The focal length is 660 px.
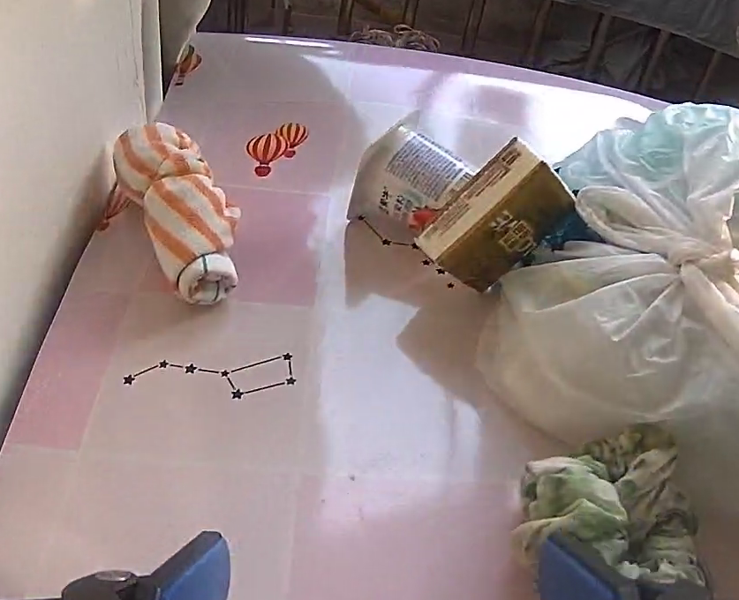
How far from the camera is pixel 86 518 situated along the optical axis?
229mm

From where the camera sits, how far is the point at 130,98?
397mm

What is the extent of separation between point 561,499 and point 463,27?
146.9 centimetres

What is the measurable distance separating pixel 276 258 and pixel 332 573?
7.20 inches

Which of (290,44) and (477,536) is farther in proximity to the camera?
(290,44)

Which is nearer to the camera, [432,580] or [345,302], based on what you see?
[432,580]

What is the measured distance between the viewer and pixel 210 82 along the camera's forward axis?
486mm

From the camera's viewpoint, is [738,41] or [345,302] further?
[738,41]

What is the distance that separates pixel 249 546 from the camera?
0.754 ft

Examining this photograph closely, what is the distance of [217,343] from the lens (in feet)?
1.002

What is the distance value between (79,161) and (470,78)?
325 millimetres

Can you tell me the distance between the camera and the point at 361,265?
35.7 cm

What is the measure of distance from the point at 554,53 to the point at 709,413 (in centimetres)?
143.6

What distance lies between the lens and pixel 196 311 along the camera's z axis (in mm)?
320

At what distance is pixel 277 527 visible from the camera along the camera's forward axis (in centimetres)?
23.7

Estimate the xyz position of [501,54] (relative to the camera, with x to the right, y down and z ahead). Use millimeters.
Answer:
(317, -611, 1520)

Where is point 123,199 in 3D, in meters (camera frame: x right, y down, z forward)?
(-0.150, -0.064, 0.381)
